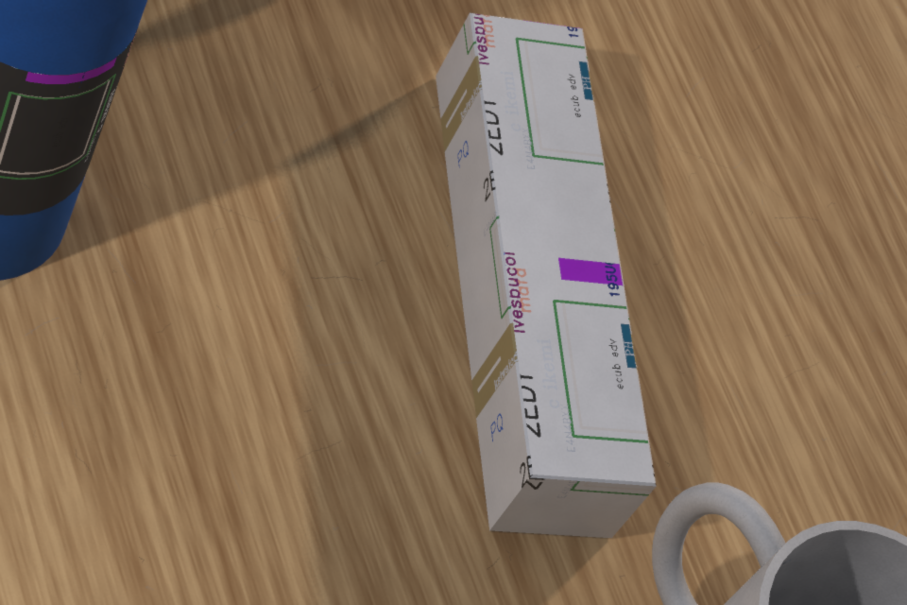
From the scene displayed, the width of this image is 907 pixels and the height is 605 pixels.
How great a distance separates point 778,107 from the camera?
93.8cm

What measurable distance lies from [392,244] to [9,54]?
0.20 metres

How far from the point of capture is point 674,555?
29.89 inches

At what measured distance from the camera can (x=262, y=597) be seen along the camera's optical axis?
2.447ft

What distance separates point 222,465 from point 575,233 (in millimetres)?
150

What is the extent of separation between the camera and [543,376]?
2.551ft

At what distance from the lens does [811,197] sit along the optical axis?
0.92 m

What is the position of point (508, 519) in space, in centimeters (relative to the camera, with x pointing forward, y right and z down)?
(78.0, 1.9, 7.3)

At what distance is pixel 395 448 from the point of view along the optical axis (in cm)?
79.2

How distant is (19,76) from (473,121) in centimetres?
20.6

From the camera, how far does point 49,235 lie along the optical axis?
2.521ft

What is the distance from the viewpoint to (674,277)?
87.3 centimetres

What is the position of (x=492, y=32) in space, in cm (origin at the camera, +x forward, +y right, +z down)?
(85.2, 1.4, -9.9)

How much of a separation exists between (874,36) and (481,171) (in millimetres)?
235

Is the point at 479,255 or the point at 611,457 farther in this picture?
the point at 479,255

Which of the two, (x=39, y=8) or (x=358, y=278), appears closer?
(x=39, y=8)

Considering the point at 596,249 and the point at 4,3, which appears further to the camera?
the point at 596,249
